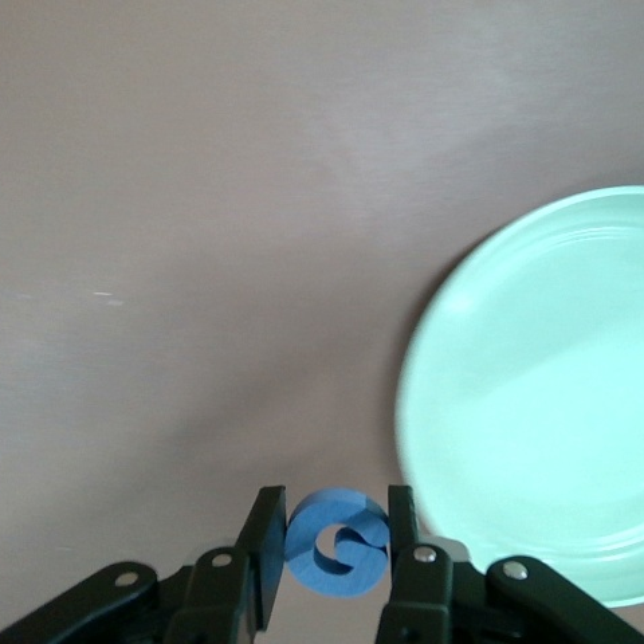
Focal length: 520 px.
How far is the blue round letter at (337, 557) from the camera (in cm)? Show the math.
Real size ~ 3.2 cm
Edges: (337, 489), (337, 597)
Size in the image = 597 - 489 = 108 px
Depth = focal length * real size / size in the image = 520 * 3.2 / 108 = 15.4 cm
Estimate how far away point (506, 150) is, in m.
0.235
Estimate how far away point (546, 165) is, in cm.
23.7
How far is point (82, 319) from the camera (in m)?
0.239
